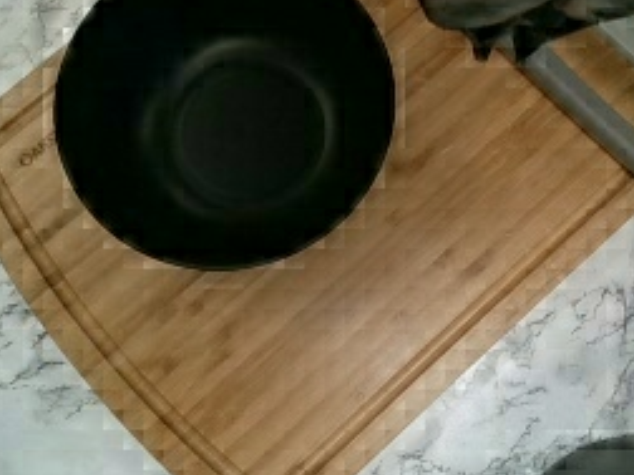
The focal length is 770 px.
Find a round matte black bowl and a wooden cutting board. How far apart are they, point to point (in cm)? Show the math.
Round matte black bowl: pixel (227, 86), depth ≈ 45.0 cm
Wooden cutting board: pixel (262, 370), depth ≈ 42.3 cm
Difference in the image plane ≈ 16.0 cm
Depth difference = 45.0 − 42.3 = 2.7 cm
Distance = √(difference in the image plane² + depth difference²) = √(16.0² + 2.7²) = 16.2 cm
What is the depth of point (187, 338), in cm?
42.8
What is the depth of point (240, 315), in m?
0.429
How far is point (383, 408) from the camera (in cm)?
41.9
